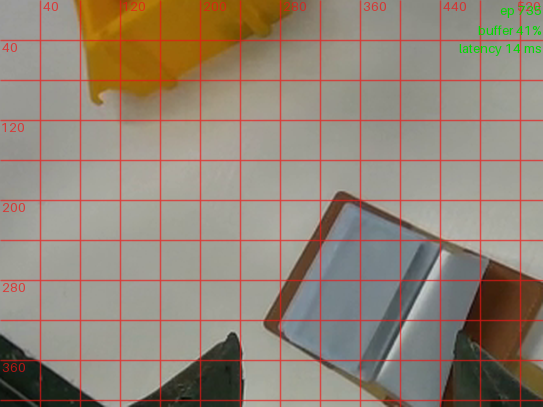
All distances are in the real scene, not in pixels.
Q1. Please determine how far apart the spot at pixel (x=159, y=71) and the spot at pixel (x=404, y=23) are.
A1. 0.192 meters

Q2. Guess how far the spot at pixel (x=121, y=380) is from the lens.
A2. 0.474 meters

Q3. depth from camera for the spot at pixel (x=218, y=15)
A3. 0.495 meters

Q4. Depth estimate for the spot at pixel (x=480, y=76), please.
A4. 0.415 meters

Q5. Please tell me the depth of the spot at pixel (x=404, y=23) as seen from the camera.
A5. 0.458 meters

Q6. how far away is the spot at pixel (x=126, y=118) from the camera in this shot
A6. 0.561 meters

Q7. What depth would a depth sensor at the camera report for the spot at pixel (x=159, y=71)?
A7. 0.526 meters

